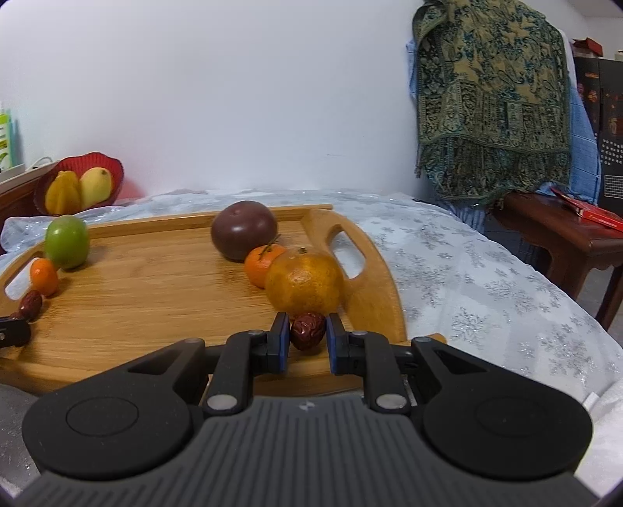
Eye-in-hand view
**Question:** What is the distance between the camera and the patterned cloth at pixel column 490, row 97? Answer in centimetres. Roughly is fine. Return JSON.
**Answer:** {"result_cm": 54}

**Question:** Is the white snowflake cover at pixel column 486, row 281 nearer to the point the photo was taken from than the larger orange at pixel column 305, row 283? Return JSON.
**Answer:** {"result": false}

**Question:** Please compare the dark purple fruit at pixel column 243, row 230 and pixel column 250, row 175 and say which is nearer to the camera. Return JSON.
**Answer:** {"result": "dark purple fruit at pixel column 243, row 230"}

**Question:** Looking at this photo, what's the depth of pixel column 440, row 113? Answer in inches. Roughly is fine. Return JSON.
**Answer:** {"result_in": 22}

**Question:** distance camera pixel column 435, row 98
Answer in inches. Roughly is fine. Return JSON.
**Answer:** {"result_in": 23}

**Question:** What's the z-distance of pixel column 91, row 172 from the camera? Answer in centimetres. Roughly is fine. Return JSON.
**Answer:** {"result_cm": 42}

